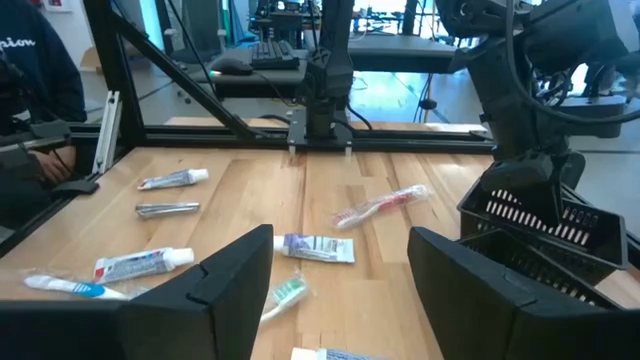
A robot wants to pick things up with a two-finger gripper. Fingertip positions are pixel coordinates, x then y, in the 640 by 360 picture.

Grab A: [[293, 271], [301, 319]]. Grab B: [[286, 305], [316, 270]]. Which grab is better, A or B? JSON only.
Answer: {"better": "A", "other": "finger_hits_object"}

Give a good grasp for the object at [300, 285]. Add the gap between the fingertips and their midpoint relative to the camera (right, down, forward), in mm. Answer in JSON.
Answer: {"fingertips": [[271, 287], [305, 311]], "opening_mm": 45, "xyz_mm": [-28, 114, 316]}

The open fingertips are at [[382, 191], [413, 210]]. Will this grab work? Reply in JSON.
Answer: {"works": true}

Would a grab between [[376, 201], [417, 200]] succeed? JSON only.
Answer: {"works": false, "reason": "slips"}

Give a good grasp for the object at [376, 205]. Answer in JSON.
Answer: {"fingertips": [[360, 201], [386, 221]]}

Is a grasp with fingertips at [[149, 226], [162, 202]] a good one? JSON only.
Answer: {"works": true}

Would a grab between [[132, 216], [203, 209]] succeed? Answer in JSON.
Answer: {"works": true}

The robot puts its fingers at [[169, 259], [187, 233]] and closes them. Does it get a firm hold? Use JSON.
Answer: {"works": false, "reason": "finger_hits_object"}

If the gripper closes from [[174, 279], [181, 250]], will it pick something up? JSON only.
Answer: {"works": true}

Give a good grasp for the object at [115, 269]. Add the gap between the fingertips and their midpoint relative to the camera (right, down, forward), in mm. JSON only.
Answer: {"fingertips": [[145, 291], [170, 245]], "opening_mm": 69, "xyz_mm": [-169, 91, 347]}

